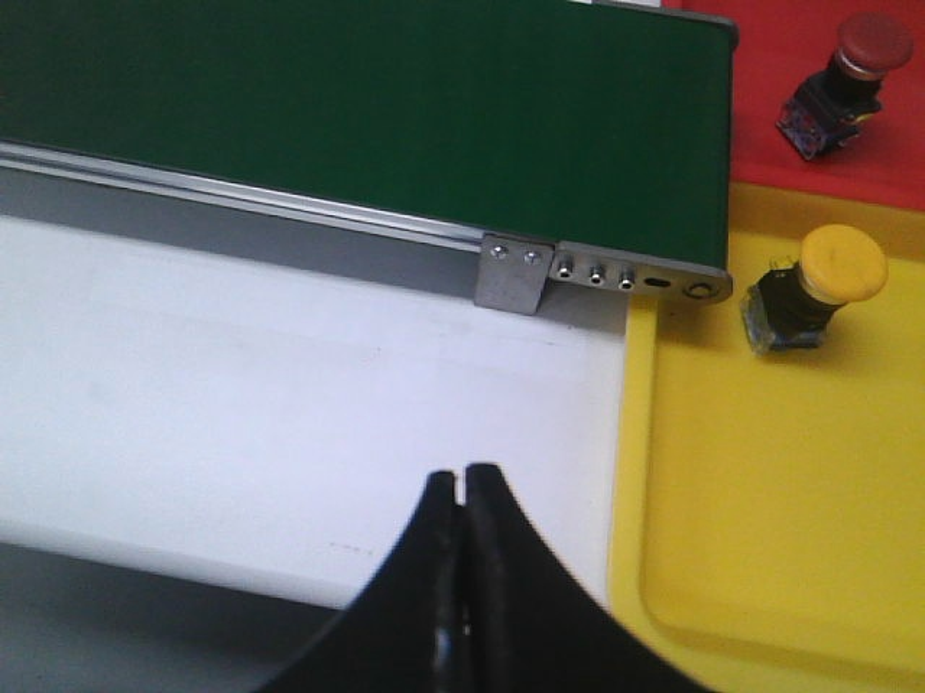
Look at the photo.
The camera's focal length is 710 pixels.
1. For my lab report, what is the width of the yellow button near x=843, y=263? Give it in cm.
Just about 3.7 cm.
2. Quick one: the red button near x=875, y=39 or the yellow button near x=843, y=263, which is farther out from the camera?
I'd go with the red button.
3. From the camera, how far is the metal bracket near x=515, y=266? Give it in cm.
Maybe 33.5 cm.
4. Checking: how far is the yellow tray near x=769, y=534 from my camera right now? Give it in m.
Depth: 0.333 m.
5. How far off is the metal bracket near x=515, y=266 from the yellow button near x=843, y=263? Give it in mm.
Around 142 mm, point to point.
